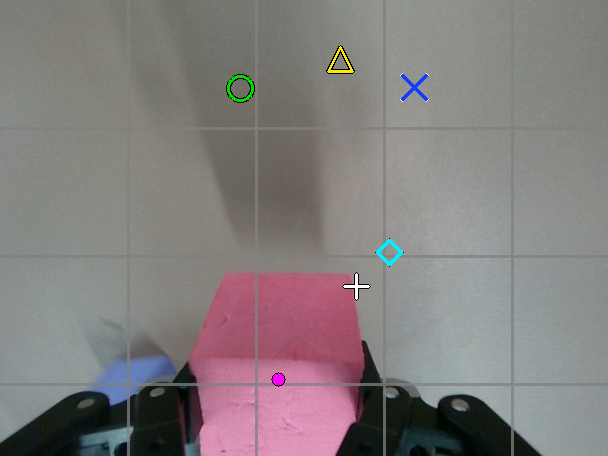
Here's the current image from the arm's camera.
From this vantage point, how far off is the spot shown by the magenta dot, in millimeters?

123

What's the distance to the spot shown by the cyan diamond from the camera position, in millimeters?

253

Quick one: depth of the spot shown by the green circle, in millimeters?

227

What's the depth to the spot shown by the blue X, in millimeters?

213

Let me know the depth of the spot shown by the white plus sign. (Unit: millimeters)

266

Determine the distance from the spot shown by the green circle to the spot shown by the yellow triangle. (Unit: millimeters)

63

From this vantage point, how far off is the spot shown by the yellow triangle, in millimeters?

213

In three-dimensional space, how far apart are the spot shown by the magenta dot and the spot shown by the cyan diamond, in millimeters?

150

